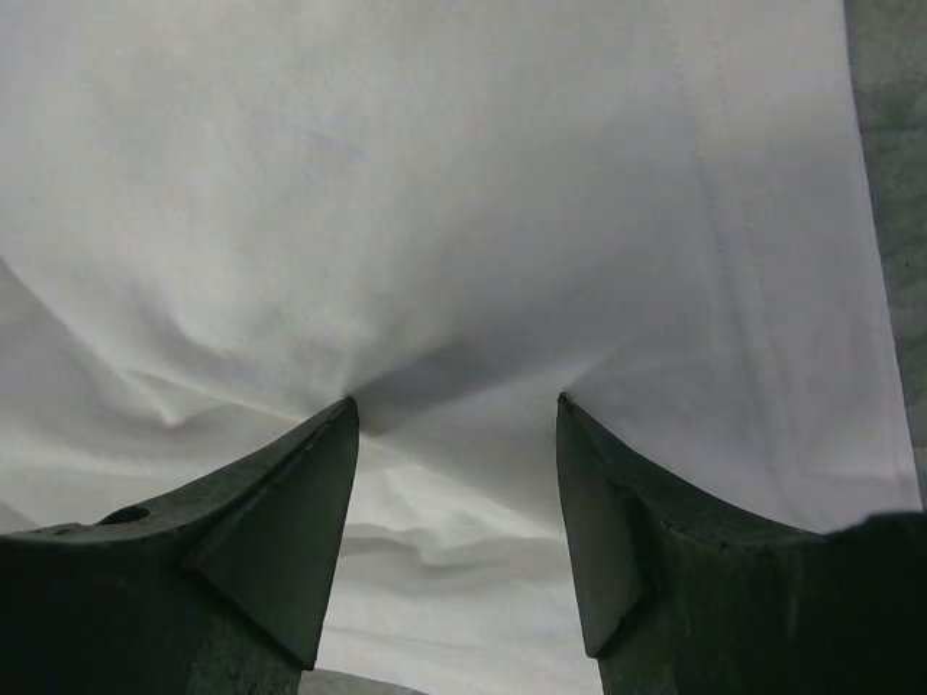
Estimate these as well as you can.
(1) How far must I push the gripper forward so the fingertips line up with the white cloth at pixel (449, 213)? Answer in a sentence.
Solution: The axial distance from the jaws to the white cloth at pixel (449, 213) is 3.1 cm.
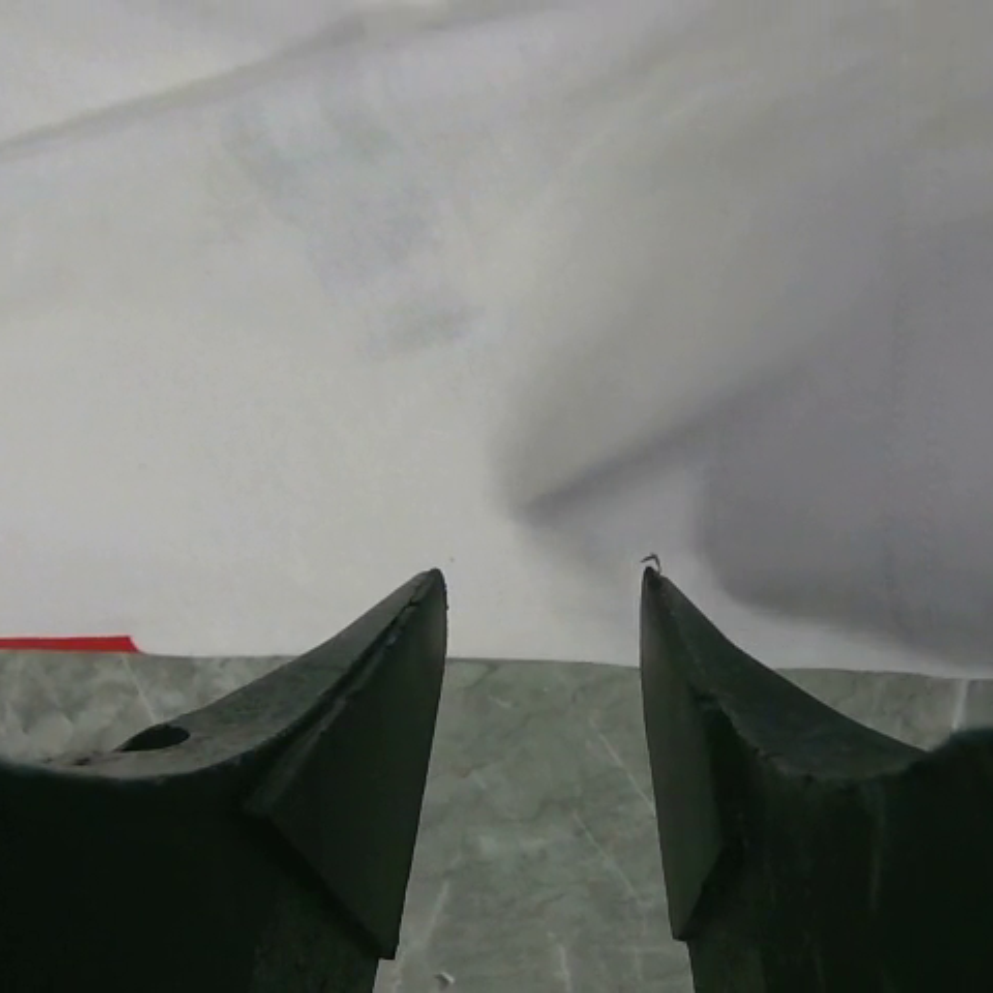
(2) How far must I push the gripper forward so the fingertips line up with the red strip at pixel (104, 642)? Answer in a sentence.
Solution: The axial distance from the jaws to the red strip at pixel (104, 642) is 3.9 cm.
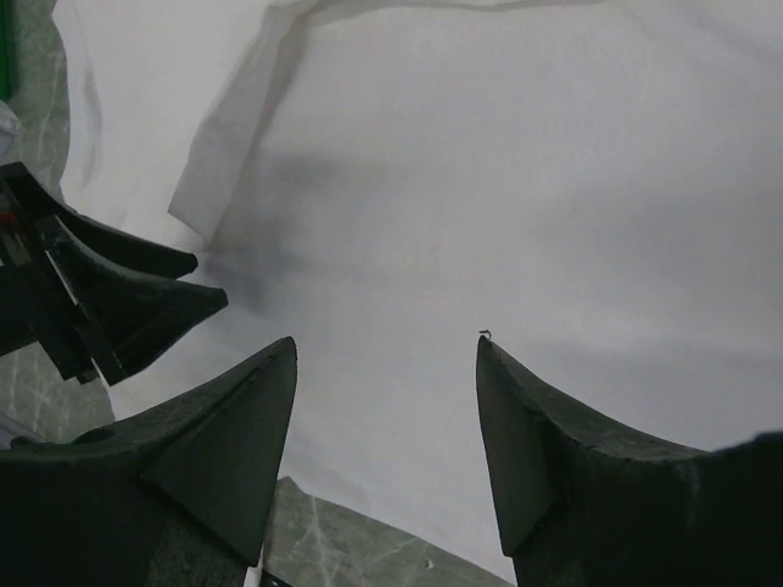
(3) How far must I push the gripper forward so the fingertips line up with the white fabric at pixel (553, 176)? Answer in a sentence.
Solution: The axial distance from the jaws to the white fabric at pixel (553, 176) is 10.9 cm.
